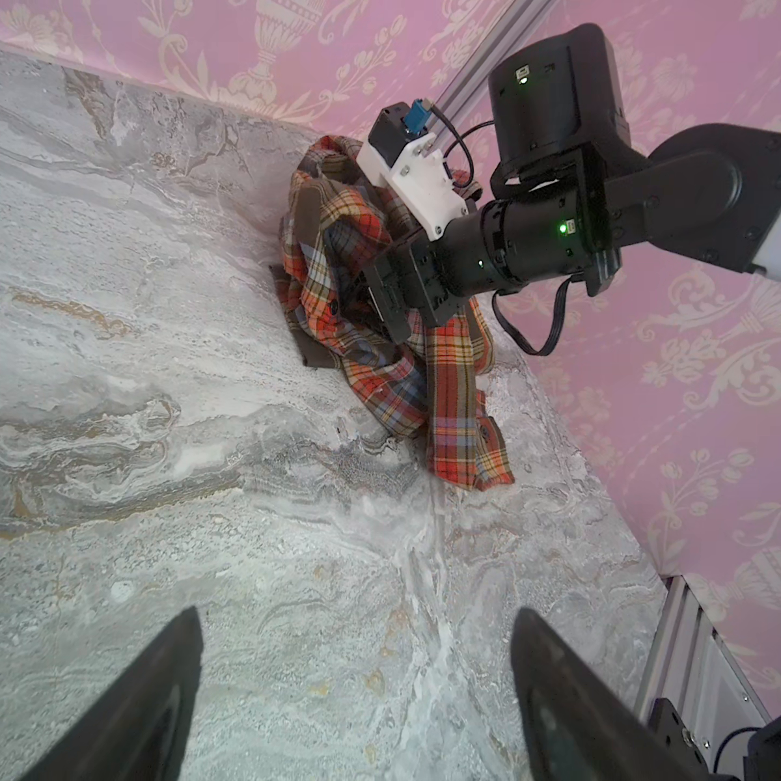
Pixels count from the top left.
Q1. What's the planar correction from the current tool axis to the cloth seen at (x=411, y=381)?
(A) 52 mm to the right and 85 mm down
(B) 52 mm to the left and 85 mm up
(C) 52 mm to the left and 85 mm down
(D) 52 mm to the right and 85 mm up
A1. A

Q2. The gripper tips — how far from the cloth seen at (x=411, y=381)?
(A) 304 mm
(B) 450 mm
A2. A

